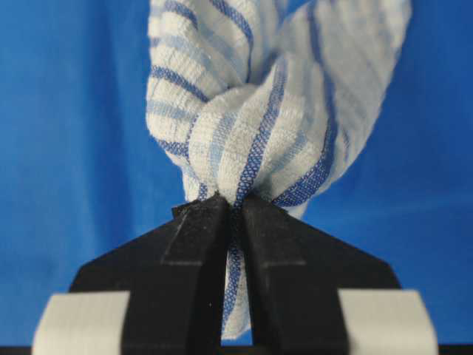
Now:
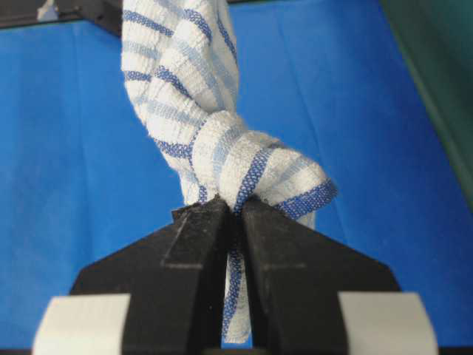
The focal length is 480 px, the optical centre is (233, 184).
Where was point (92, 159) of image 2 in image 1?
out of view
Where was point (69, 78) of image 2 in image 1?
out of view
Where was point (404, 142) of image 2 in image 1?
out of view
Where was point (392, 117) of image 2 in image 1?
out of view
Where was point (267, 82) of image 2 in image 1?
out of view
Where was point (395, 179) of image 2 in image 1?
out of view
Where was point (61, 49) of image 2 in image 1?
out of view
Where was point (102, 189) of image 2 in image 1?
out of view
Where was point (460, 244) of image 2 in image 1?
out of view
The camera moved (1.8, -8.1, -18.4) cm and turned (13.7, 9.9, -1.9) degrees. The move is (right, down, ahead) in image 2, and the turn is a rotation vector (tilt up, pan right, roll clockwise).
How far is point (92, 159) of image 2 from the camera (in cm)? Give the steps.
Match in image 1: out of view, so can't triangulate
Depth by eye ≈ 47.6 cm
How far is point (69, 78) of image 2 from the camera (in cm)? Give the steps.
Match in image 1: out of view, so can't triangulate
Depth by eye ≈ 50.3 cm
